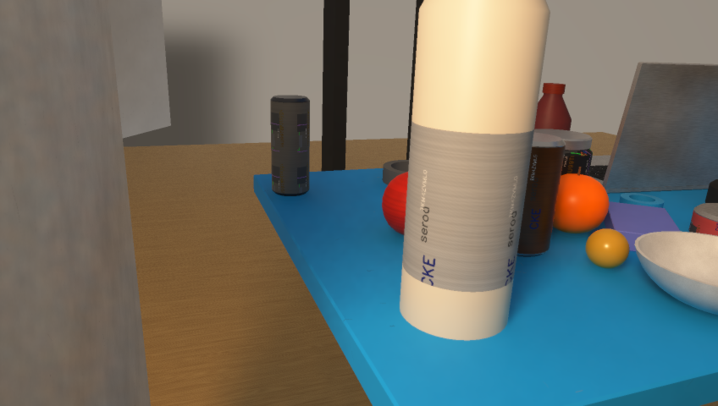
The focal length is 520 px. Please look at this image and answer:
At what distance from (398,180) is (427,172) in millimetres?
200

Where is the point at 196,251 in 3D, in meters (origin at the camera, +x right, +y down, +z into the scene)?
(-0.759, 0.228, 2.412)

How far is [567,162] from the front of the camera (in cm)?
63.6

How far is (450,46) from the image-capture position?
0.329m

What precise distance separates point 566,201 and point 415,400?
35.2 cm

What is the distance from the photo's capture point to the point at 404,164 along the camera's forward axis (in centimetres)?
84.2

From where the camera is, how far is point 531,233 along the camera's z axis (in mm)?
527

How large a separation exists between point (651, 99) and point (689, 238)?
0.296 metres

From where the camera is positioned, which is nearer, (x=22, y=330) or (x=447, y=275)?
(x=22, y=330)

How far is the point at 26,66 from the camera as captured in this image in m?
0.271

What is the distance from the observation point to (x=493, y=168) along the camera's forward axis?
0.345 metres

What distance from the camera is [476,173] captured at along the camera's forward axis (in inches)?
13.58

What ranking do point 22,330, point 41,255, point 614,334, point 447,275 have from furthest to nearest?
1. point 614,334
2. point 447,275
3. point 41,255
4. point 22,330

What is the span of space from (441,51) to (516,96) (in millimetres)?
57

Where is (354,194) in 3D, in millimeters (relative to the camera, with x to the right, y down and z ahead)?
(-7, -11, 733)

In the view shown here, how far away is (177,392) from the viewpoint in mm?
1464

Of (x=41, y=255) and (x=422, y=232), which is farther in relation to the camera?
(x=422, y=232)

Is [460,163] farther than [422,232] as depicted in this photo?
No

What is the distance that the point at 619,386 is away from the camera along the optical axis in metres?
0.338

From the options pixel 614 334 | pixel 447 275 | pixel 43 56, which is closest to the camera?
pixel 43 56

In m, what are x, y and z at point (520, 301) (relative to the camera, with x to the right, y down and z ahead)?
(0.139, 0.085, 0.445)

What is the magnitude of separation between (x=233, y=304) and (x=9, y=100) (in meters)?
1.791

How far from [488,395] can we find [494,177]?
0.462 ft
